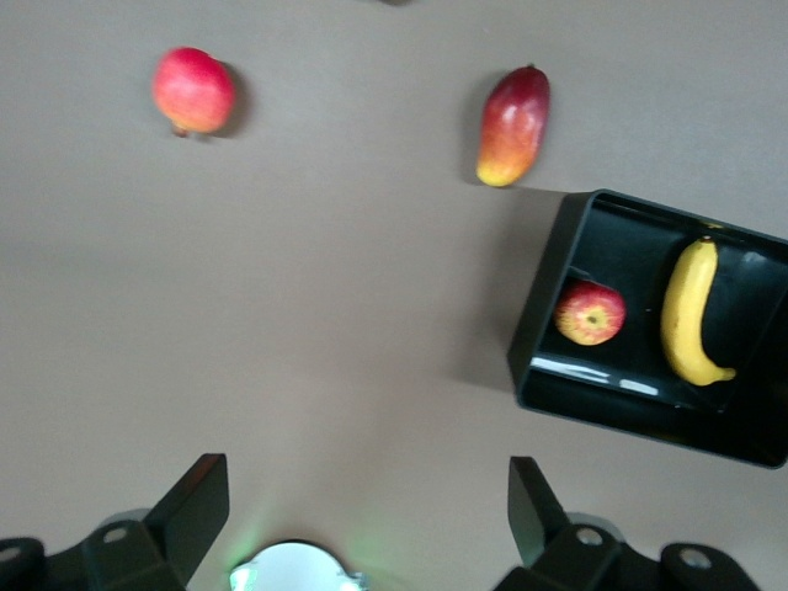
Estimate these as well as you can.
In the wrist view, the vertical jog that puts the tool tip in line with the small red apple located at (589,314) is 1.6 cm up.
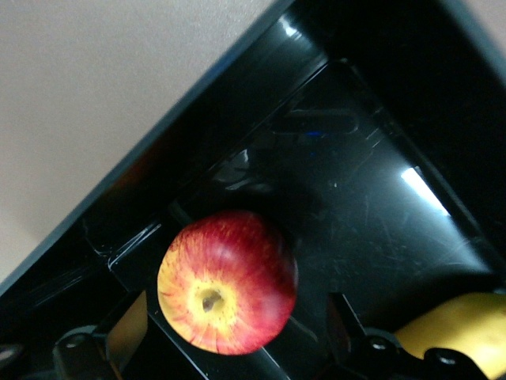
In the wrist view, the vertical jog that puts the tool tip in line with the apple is 2.8 cm up.
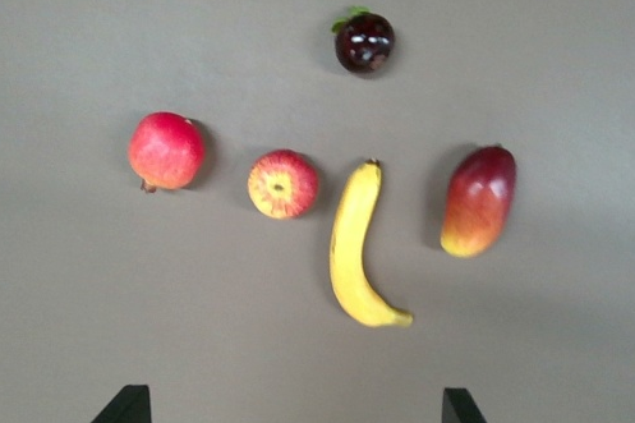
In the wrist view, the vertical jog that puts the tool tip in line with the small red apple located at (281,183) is 7.6 cm up.
